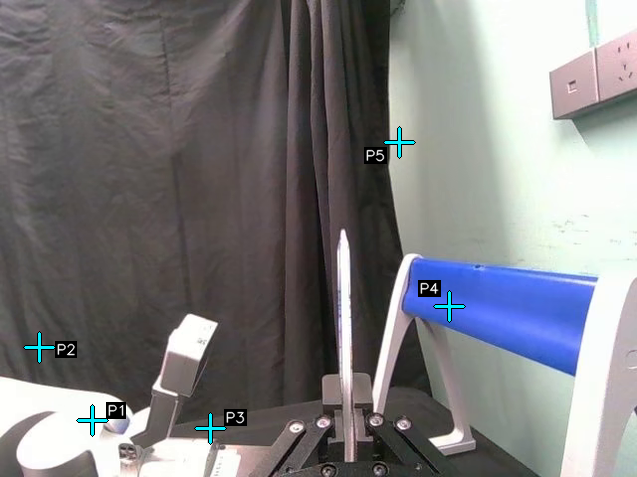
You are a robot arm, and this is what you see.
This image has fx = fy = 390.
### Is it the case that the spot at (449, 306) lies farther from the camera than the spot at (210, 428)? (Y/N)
N

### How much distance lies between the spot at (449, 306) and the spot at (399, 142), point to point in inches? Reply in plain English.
They're about 40.3 in apart.

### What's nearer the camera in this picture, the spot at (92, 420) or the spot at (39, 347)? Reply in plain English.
The spot at (92, 420) is in front.

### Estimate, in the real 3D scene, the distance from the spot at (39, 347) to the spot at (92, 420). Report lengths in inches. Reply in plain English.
I'd say 46.8 in.

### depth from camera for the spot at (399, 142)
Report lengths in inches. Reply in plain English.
Around 52.6 in.

